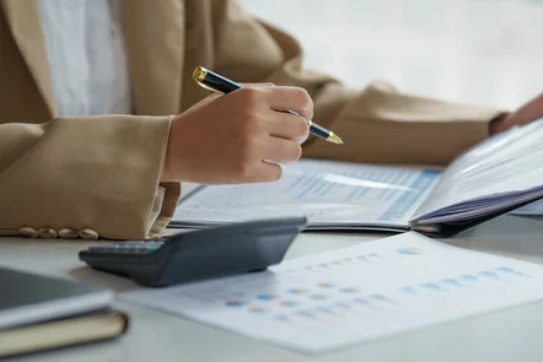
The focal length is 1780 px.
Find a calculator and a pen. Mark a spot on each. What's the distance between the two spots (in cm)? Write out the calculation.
Calculator: pixel (199, 253), depth ~ 121.6 cm
Pen: pixel (230, 86), depth ~ 142.7 cm
Gap across the image ~ 11.8 cm
Depth gap = 142.7 - 121.6 = 21.1 cm
Distance = sqrt(gap across the image**2 + depth gap**2) = sqrt(11.8**2 + 21.1**2) = 24.2 cm
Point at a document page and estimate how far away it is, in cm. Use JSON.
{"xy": [365, 295], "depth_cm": 121.7}
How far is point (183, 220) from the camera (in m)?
1.434
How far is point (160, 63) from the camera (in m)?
1.759
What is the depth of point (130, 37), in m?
1.758
